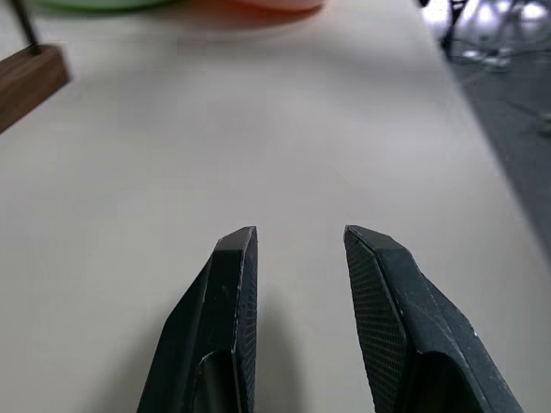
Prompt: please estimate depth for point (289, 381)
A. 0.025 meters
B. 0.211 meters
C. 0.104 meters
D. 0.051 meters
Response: C. 0.104 meters

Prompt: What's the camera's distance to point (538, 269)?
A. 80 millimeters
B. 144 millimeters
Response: B. 144 millimeters

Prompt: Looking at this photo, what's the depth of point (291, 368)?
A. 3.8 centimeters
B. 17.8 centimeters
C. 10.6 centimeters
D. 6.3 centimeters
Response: C. 10.6 centimeters

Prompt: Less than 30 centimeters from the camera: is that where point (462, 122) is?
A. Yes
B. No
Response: A. Yes

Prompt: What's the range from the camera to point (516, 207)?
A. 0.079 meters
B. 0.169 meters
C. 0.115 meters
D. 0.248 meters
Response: B. 0.169 meters

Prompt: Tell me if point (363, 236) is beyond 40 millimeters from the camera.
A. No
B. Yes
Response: B. Yes

